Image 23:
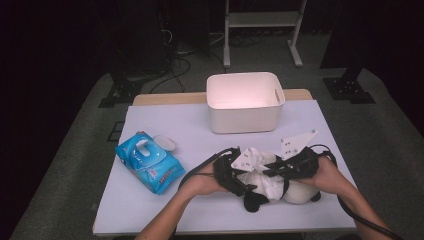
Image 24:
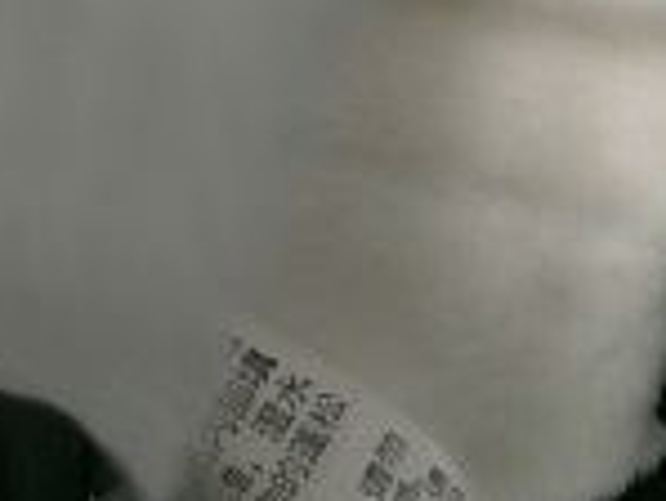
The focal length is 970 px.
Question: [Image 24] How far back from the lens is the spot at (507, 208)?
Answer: The spot at (507, 208) sits about 8.8 cm away.

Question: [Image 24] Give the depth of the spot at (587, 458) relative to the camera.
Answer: Close to 9.2 cm.

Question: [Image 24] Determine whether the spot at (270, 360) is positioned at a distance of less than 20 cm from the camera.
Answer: yes

